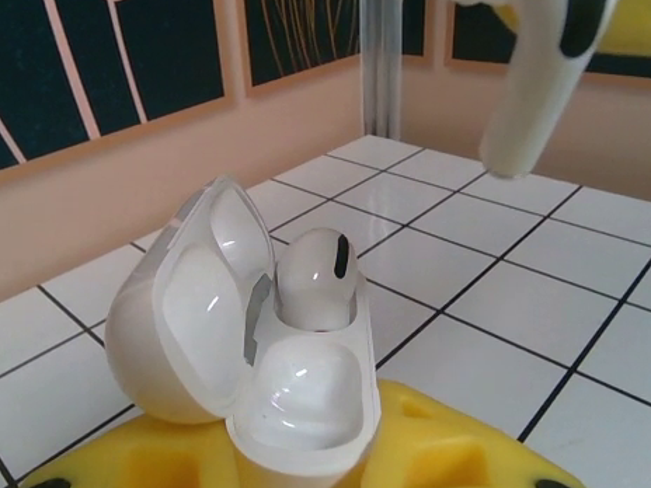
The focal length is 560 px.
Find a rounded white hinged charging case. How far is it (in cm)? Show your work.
Location: (201, 351)
Opposite edges: (142, 260), (373, 434)
Apparent size = √((373 - 142)² + (434 - 260)²) = 289 px
Actual size ≈ 3.9 cm
Distance = focal length · actual size / apparent size = 560 · 3.9 / 289 = 7.6 cm
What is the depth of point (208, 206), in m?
0.098
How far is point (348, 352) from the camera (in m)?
0.087
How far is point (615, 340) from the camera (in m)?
0.391
